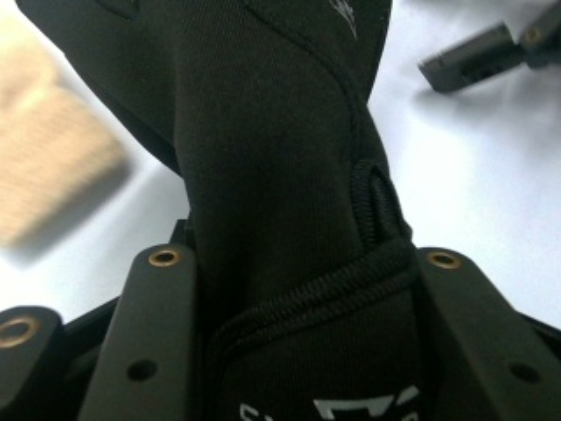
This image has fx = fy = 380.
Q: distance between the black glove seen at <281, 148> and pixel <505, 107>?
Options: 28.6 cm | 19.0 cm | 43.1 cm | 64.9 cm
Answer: 19.0 cm
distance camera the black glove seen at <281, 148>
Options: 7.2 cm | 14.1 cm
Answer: 7.2 cm
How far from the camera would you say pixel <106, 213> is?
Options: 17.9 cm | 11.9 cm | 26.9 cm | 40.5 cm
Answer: 17.9 cm
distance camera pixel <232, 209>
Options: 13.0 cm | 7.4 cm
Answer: 7.4 cm
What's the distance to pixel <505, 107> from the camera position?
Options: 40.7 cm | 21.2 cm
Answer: 21.2 cm
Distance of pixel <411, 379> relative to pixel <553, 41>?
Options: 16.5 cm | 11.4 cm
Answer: 16.5 cm
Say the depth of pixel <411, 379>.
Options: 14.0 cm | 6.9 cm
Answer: 6.9 cm
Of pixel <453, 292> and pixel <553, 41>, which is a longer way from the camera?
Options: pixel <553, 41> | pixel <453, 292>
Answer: pixel <553, 41>
